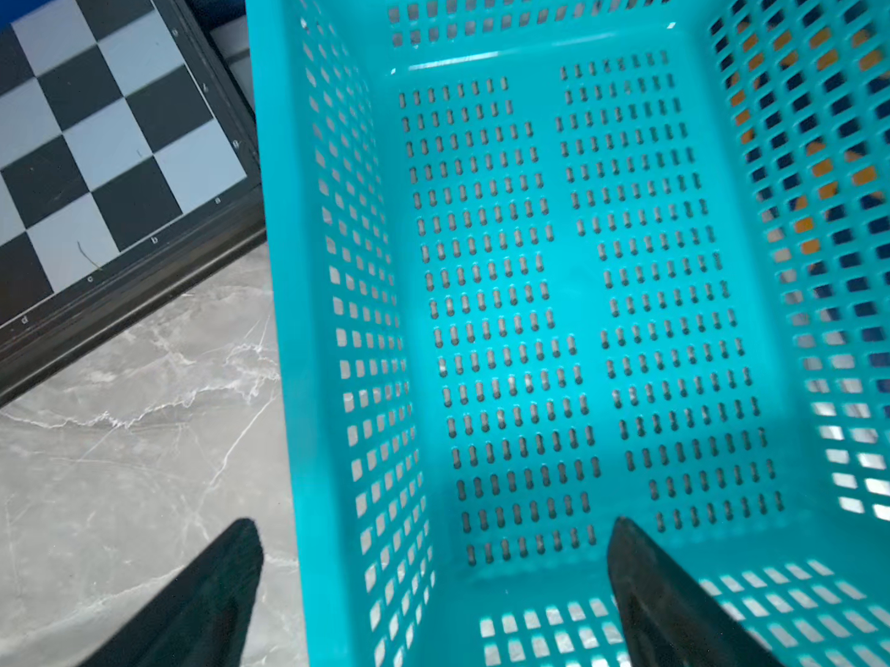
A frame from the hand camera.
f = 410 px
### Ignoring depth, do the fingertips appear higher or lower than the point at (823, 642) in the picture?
Higher.

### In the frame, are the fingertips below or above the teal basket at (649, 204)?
Below.

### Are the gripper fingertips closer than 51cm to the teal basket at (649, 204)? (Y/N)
Y.

